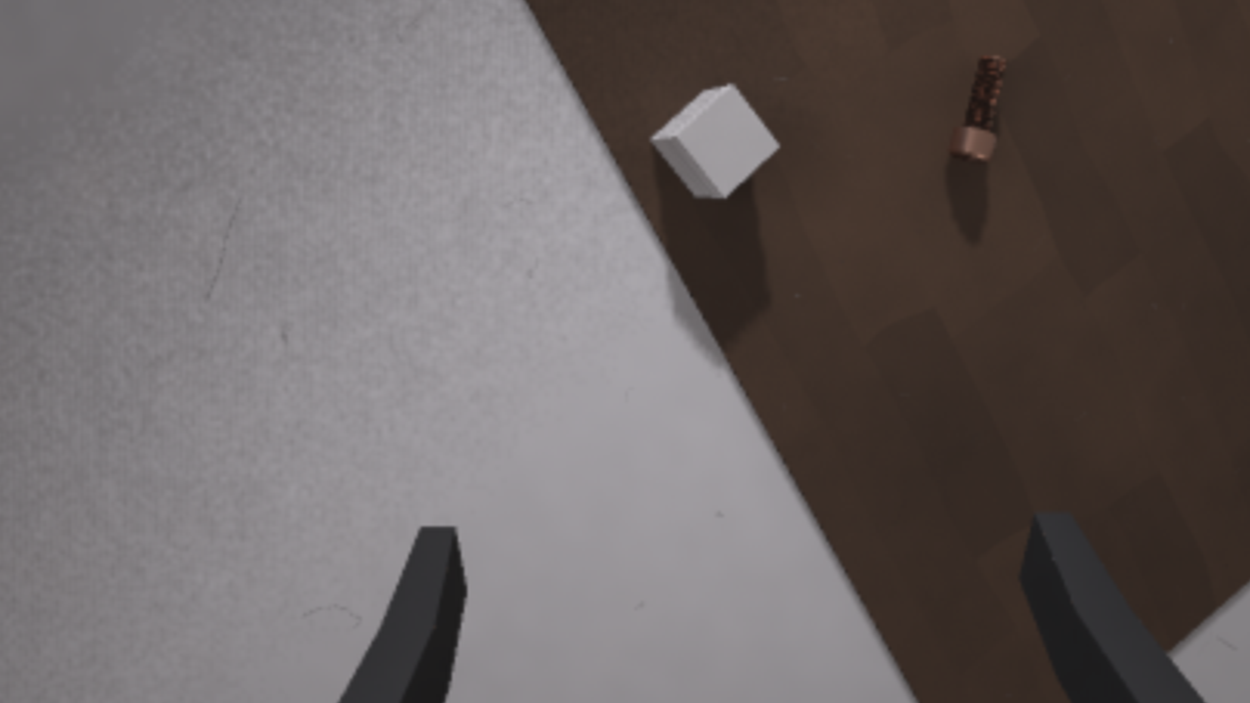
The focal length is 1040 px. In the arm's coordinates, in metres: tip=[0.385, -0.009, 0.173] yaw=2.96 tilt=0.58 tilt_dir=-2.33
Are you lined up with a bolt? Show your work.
Bolt: pixel (979, 116)
Spot straight below the gripper: (532, 381)
Gap right in the picture ~ 0.132 m
Gap up in the picture ~ 0.068 m
Picture right, in the arm's axes = (cos(yaw), sin(yaw)) = (cos(2.96), sin(2.96)) = (-0.984, 0.181)
Picture up, in the arm's axes = (-sin(yaw), cos(yaw)) = (-0.181, -0.984)
Move = gap right * picture right + gap up * picture up = 0.132 * (-0.984, 0.181) + 0.068 * (-0.181, -0.984) = (-0.142, -0.043) m
Goal = tip + move = (0.385, -0.009) + (-0.142, -0.043) = (0.243, -0.052) m
Distance to move = sqrt((-0.142)**2 + (-0.043)**2) = 0.148 m
Lined up (within 0.02 m)? 0.148 >= 0.02, so no
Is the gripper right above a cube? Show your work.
Cube: pixel (716, 144)
Spot straight below the gripper: (532, 381)
Gap right in the picture ~ 0.045 m
Gap up in the picture ~ 0.061 m
Picture right, in the arm's axes = (cos(yaw), sin(yaw)) = (cos(2.96), sin(2.96)) = (-0.984, 0.181)
Picture up, in the arm's axes = (-sin(yaw), cos(yaw)) = (-0.181, -0.984)
Move = gap right * picture right + gap up * picture up = 0.045 * (-0.984, 0.181) + 0.061 * (-0.181, -0.984) = (-0.055, -0.052) m
Goal = tip + move = (0.385, -0.009) + (-0.055, -0.052) = (0.330, -0.061) m
Distance to move = sqrt((-0.055)**2 + (-0.052)**2) = 0.076 m
Lined up (within 0.02 m)? 0.076 >= 0.02, so no
